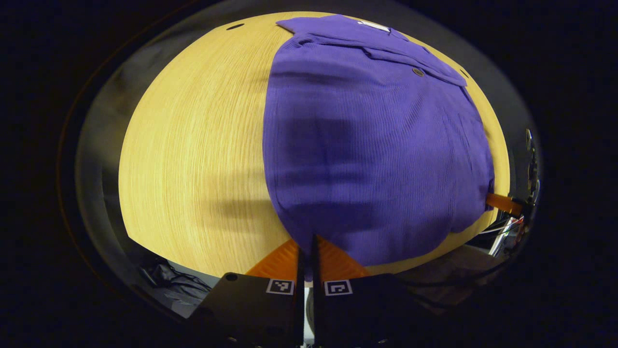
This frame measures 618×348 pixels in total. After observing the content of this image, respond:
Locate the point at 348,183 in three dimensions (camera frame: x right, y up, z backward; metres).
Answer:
(0.039, -0.008, -0.150)

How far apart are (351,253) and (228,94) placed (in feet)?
0.92

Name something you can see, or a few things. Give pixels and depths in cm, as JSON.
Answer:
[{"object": "light wooden table", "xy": [193, 145], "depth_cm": 16.7}, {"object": "purple garment", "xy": [372, 145], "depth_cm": 15.0}]

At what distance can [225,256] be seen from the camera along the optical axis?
15.3 cm

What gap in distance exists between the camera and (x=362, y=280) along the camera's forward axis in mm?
63

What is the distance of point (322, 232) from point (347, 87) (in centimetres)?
19.3

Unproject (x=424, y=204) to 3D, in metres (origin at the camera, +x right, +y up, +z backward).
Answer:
(0.136, -0.038, -0.142)

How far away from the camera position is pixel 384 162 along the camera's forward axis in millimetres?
150

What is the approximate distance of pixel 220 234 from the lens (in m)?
0.16

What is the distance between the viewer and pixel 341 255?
10.5 centimetres

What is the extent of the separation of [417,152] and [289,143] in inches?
5.87

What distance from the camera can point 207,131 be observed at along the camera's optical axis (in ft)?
0.55

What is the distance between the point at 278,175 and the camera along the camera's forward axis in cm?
15.3

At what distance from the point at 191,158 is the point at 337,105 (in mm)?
202

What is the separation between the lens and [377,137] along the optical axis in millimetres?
150
